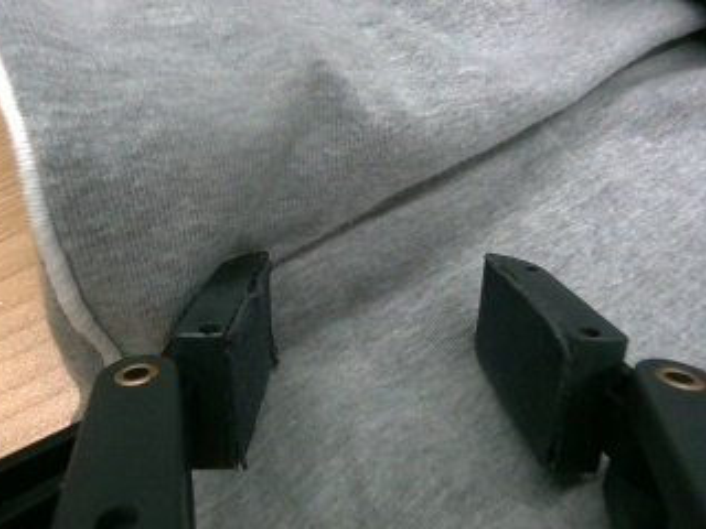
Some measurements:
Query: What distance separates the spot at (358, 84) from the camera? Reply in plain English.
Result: 10.4 cm from the camera.
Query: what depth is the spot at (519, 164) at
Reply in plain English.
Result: Somewhere near 13.2 cm.
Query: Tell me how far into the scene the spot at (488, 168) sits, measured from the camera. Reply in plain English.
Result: I'd estimate 12.9 cm.
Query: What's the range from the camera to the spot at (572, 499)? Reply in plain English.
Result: That's 8.1 cm.
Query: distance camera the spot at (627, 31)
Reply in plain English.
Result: 15.9 cm from the camera.
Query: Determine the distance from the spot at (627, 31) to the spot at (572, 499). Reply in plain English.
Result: About 14.8 cm apart.
